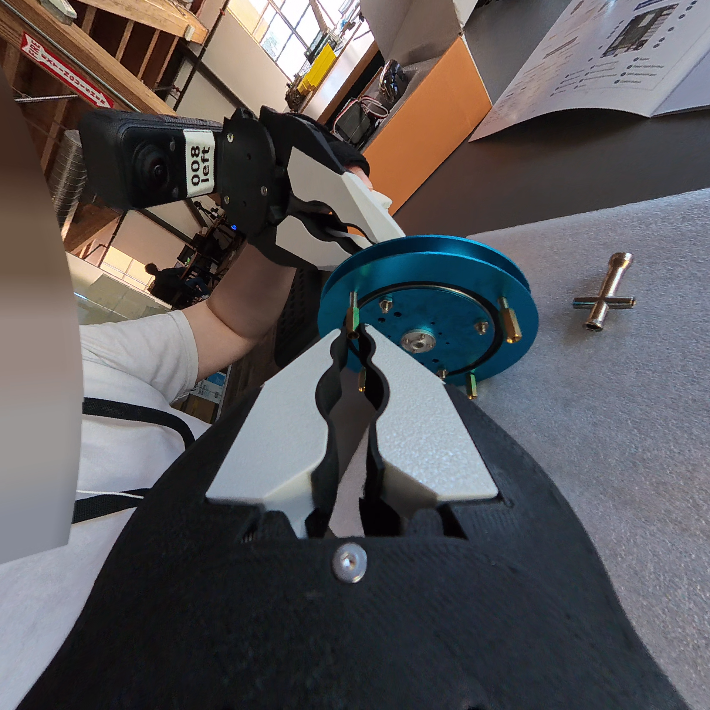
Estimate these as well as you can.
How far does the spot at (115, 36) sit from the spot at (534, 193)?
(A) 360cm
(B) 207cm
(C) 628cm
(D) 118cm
C
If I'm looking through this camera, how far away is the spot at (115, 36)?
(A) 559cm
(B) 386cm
B
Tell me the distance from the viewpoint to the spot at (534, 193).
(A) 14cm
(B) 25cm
B
